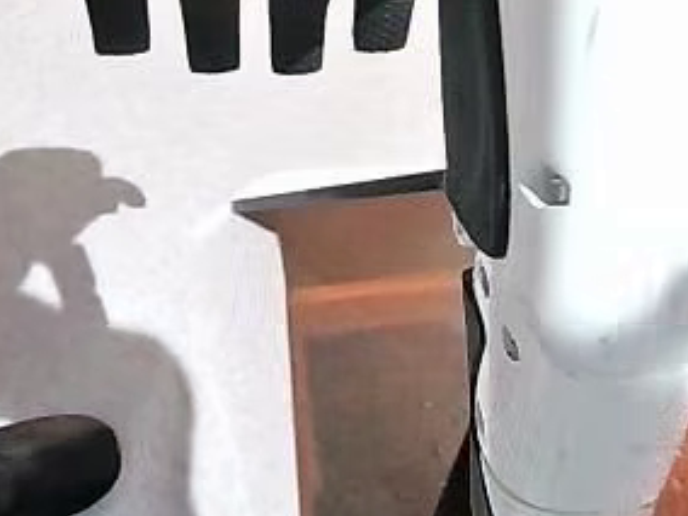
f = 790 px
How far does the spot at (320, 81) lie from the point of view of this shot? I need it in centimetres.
69.2 centimetres
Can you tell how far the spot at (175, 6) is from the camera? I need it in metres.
0.634 metres
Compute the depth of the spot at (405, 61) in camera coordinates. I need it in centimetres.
73.5 centimetres
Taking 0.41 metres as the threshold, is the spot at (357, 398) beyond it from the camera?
yes
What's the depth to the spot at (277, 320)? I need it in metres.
0.638 metres
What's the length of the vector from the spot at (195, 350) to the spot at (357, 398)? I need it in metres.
0.139 metres
